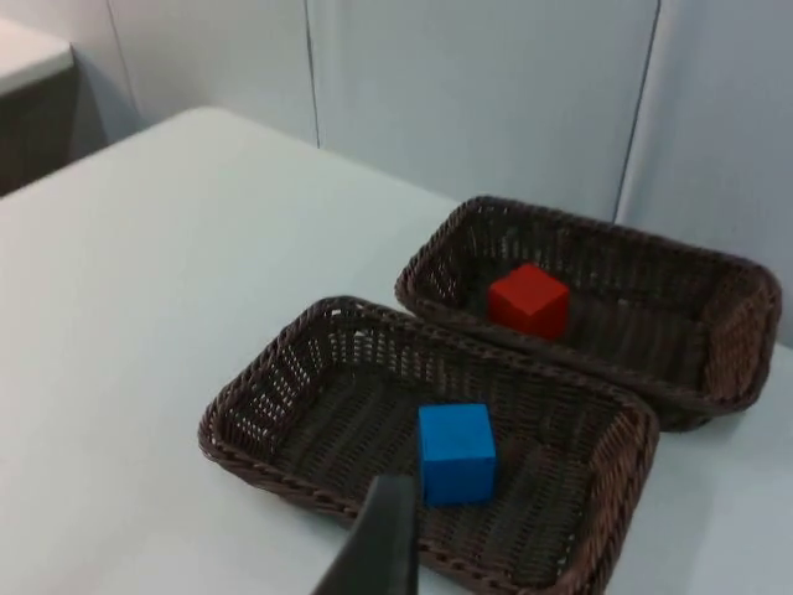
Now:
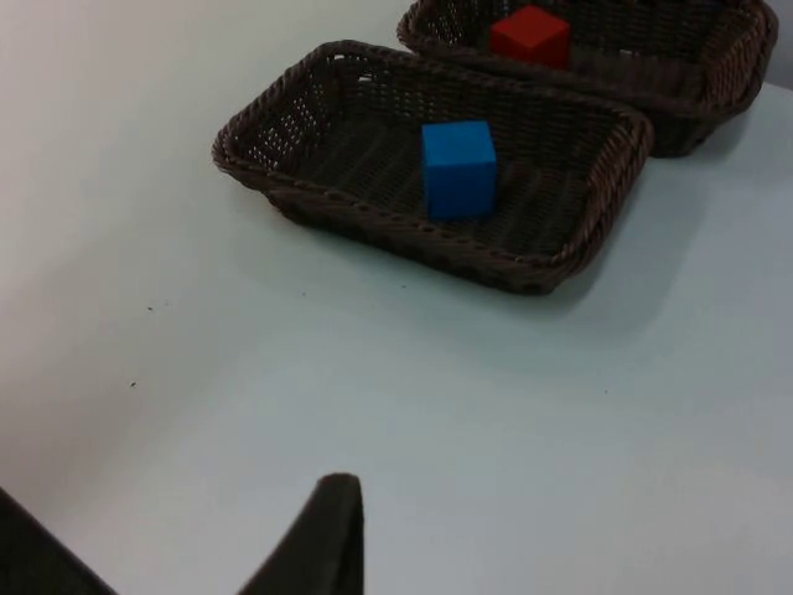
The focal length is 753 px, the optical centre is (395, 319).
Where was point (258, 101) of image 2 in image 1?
[251, 368]
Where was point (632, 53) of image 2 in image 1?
[632, 304]
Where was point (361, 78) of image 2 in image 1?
[357, 333]
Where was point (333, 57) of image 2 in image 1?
[330, 313]
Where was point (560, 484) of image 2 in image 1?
out of view
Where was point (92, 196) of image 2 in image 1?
[70, 456]
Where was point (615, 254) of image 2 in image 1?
[622, 555]
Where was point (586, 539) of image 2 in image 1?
out of view
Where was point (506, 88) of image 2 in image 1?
[505, 362]
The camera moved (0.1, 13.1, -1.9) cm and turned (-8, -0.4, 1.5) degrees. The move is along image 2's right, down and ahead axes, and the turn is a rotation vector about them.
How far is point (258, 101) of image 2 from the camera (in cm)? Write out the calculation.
In image 1: (251, 368)
Lens distortion: small
Corrected for the turn = (251, 368) rotated by (8, 0.4, -1.5) degrees = (256, 266)
Parallax in y = 266 - 101 = 165 px
Pixels from centre = 266 - 319 = -53 px
Depth = (focal length × move down - pixels from centre × move ahead) / parallax = (753 × 13.1 - (-53) × (-1.9)) / 165 = (9864.3 - 100.7) / 165 = 9763.6 / 165 = 59.2 cm
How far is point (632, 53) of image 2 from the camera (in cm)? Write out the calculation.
In image 1: (632, 304)
Lens distortion: small
Corrected for the turn = (632, 304) rotated by (8, 0.4, -1.5) degrees = (639, 191)
Parallax in y = 191 - 53 = 138 px
Pixels from centre = 191 - 319 = -128 px
Depth = (focal length × move down - pixels from centre × move ahead) / parallax = (753 × 13.1 - (-128) × (-1.9)) / 138 = (9864.3 - 243.2) / 138 = 9621.1 / 138 = 69.7 cm
